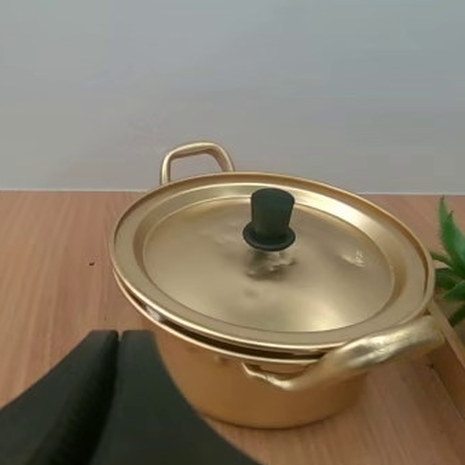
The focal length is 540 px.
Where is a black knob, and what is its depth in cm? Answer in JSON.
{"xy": [268, 234], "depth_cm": 27.9}
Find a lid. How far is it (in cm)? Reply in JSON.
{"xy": [268, 262], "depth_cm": 27.2}
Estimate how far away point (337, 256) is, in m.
0.284
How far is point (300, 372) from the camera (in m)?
0.222
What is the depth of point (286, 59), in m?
0.439
